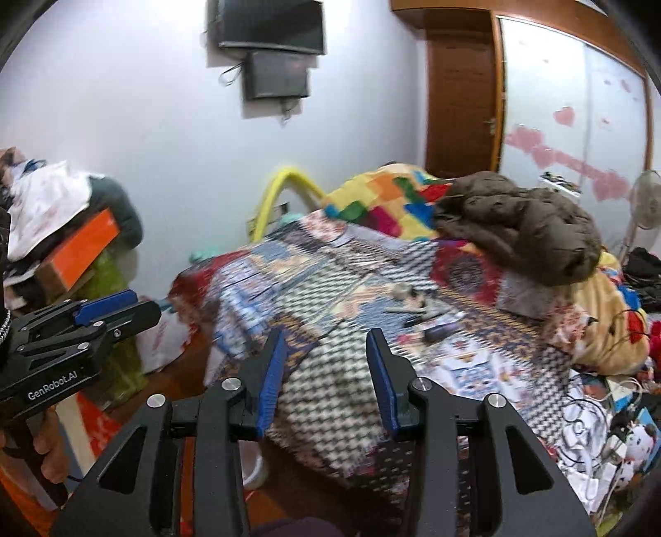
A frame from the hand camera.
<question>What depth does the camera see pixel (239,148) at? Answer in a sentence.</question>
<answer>Pixel (239,148) is at a depth of 1191 mm.</answer>
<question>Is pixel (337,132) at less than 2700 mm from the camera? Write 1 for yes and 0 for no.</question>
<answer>1</answer>
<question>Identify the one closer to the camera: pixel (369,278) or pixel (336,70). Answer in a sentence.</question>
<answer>Comparing pixel (369,278) with pixel (336,70), the nearer to the camera is pixel (369,278).</answer>
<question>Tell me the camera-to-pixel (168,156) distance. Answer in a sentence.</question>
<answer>Pixel (168,156) appears at a camera distance of 932 mm.</answer>
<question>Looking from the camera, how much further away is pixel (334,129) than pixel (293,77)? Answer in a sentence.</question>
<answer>The extra depth of pixel (334,129) over pixel (293,77) is 497 mm.</answer>
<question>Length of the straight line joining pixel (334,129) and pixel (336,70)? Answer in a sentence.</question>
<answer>distance from pixel (334,129) to pixel (336,70) is roughly 463 mm</answer>
